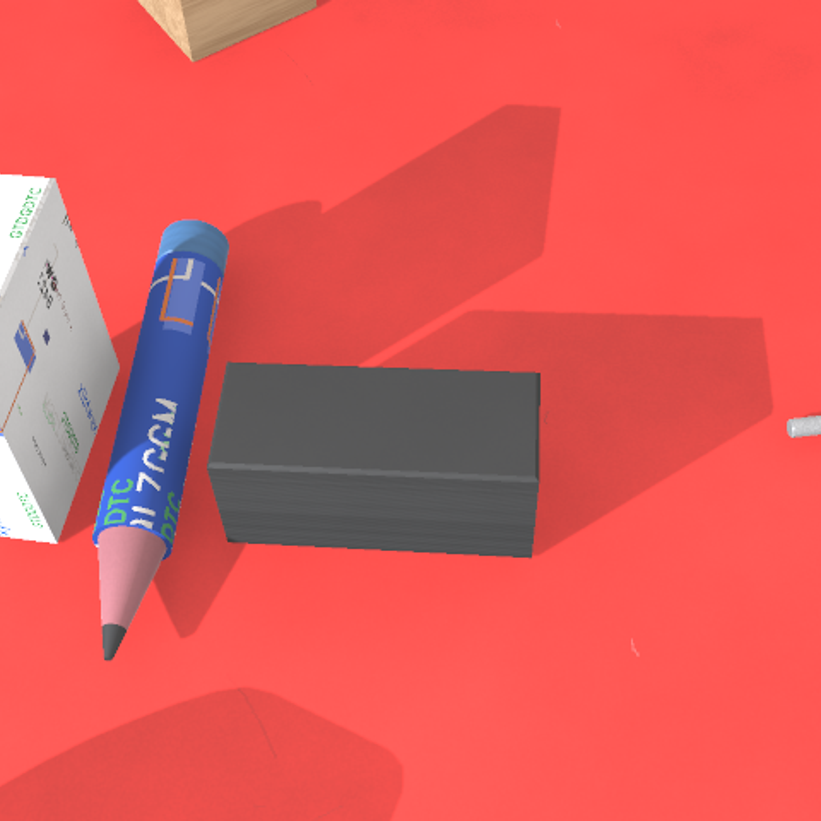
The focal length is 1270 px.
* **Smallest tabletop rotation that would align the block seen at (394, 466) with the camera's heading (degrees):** 84
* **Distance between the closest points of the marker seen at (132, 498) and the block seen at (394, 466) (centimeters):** 1.1
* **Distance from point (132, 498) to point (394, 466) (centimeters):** 6.2
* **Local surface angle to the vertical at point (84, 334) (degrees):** 0
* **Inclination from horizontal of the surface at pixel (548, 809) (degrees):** 0
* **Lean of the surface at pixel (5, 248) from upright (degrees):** 90
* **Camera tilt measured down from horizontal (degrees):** 54
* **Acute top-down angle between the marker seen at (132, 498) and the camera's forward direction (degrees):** 5
